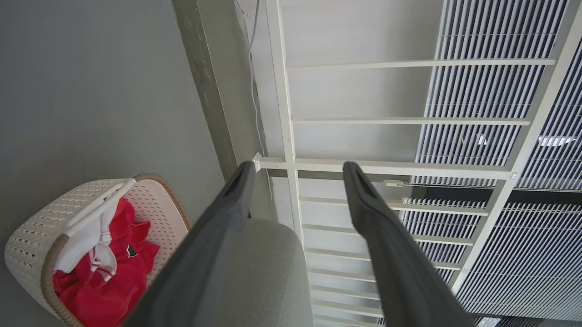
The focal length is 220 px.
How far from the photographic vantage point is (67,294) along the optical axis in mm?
311

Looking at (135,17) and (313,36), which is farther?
(313,36)

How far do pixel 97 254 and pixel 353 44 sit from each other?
0.973 meters

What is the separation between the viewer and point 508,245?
1.001 m

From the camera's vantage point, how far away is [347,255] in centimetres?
116.6

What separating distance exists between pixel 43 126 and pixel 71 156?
64 mm

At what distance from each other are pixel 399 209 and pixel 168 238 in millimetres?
875

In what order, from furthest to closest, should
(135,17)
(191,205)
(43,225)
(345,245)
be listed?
1. (345,245)
2. (191,205)
3. (135,17)
4. (43,225)

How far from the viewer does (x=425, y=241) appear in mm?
1017

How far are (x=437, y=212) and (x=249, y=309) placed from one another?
34.62 inches

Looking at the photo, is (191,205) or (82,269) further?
(191,205)

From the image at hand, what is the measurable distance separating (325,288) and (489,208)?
0.974 m

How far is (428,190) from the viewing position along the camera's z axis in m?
0.960

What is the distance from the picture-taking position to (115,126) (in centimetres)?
44.4

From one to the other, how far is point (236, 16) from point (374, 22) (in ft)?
1.660

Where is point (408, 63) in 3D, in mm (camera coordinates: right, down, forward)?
(346, -272, 642)

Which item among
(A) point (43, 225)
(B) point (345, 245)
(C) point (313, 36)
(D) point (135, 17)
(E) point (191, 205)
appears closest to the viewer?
(A) point (43, 225)

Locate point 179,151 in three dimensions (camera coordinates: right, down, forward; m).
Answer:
(-0.311, -0.015, 0.624)

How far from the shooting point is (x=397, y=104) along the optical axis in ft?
3.137

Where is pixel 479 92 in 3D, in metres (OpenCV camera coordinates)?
(0.626, -0.212, 0.711)

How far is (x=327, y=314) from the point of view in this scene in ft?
4.815

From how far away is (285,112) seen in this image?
806 mm
